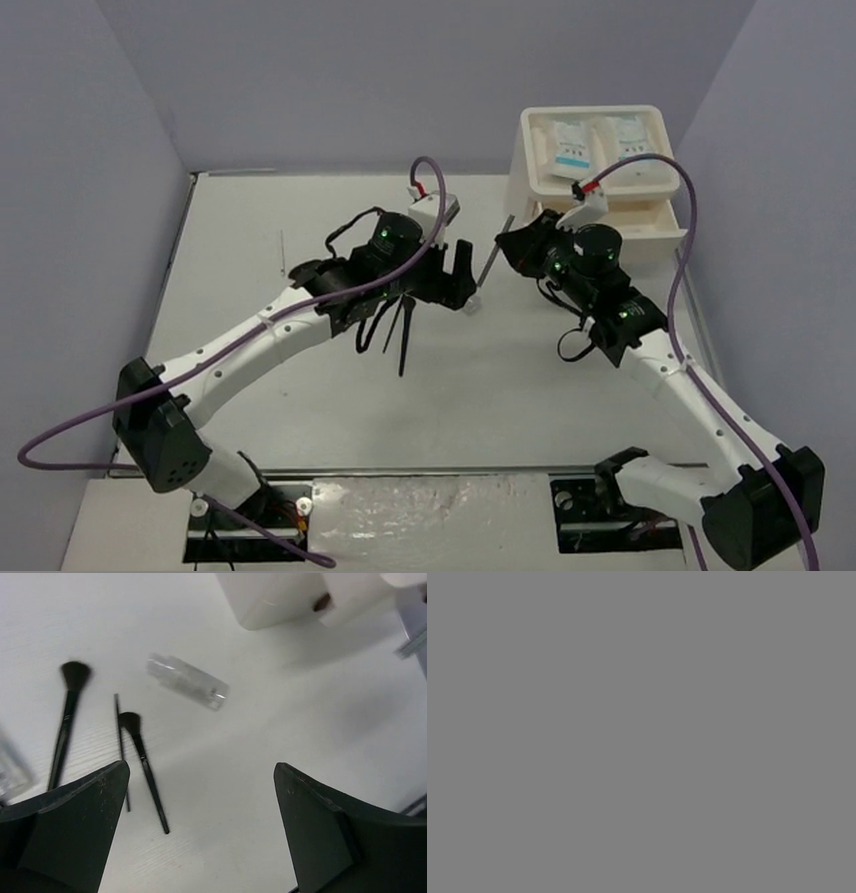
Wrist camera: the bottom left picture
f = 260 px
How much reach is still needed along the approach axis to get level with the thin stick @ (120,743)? Approximately 136 mm.
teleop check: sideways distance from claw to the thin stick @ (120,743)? Left by 118 mm.
